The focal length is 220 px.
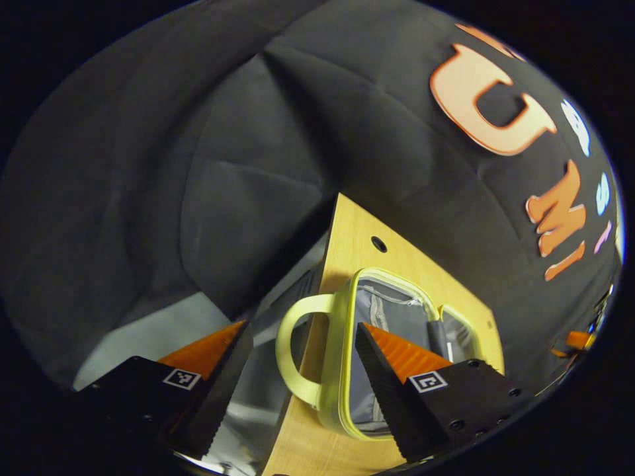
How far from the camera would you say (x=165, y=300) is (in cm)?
68.1

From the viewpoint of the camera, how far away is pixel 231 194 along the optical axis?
48.4cm

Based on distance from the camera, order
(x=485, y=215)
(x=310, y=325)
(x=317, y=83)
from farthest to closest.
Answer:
(x=485, y=215) → (x=317, y=83) → (x=310, y=325)

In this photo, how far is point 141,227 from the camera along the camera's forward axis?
38.9cm

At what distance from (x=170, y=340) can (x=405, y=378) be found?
3.292 ft

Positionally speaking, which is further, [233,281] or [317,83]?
[233,281]

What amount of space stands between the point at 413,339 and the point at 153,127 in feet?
1.973

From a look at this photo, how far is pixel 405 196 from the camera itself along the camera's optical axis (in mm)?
541

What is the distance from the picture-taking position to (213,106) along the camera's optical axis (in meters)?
0.307

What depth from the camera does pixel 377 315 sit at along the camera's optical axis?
273mm

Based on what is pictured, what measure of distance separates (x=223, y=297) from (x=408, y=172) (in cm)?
82.8

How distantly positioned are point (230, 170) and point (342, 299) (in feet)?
1.323

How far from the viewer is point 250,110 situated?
0.354 metres

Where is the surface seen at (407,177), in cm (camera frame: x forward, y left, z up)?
(49.3, -23.5, 17.7)

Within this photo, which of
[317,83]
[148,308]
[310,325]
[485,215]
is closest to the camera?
[310,325]

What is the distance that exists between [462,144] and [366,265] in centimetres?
40.6

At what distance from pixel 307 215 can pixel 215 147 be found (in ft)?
1.169

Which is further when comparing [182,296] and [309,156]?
[182,296]

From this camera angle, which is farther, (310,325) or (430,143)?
(430,143)

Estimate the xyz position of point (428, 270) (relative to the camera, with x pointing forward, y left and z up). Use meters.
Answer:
(0.625, -0.368, -0.120)

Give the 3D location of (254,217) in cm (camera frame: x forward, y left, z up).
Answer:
(56.9, 17.4, 6.7)

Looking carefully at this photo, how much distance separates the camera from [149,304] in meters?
0.615

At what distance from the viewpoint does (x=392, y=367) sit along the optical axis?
3.25 inches
